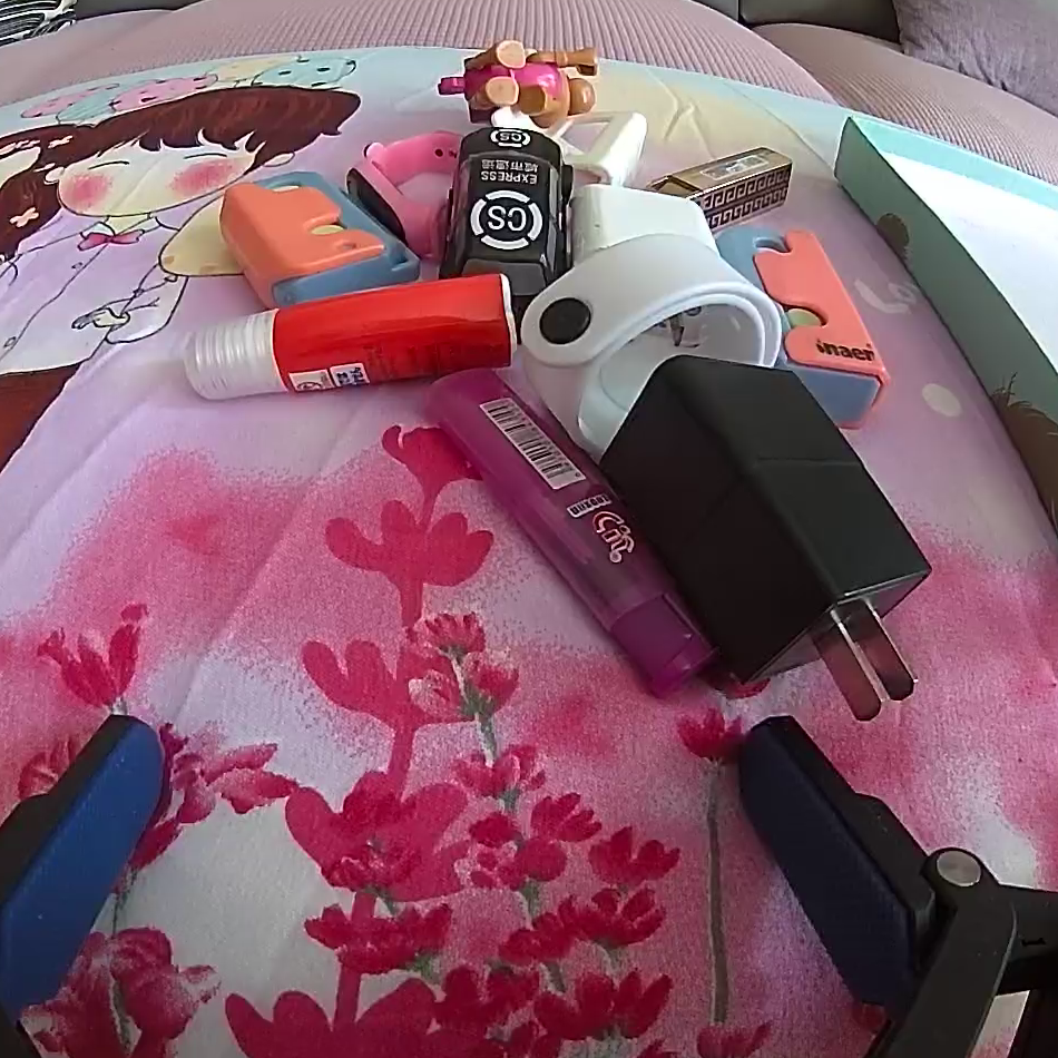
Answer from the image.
**If a sheet slid horizontally across the camera's lens and covered the purple tube before the black charger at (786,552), which side did it come in from, right or left?
A) left
B) right**
A)

**Tapping the black charger on its right edge sends it which way, toward the centre or away from the centre of the image?
A) away from the centre
B) toward the centre**
B)

